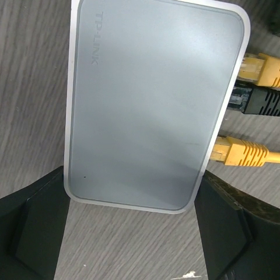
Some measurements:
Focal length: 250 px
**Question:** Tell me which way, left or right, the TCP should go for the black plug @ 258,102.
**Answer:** right

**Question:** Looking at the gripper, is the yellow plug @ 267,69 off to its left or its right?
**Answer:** right

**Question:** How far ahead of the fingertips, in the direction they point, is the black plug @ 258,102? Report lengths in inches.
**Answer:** 0.4 in

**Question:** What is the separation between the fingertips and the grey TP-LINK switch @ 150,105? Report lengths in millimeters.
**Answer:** 53 mm

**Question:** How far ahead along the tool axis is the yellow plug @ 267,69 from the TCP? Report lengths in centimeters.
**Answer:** 1.5 cm

